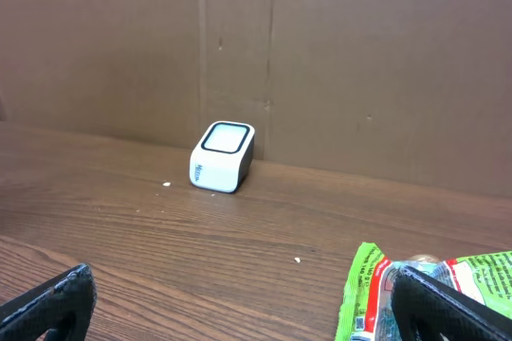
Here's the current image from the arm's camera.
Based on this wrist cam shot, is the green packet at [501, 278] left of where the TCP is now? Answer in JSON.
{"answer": false}

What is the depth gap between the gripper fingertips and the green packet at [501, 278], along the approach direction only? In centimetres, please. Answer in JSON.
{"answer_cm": 10.9}

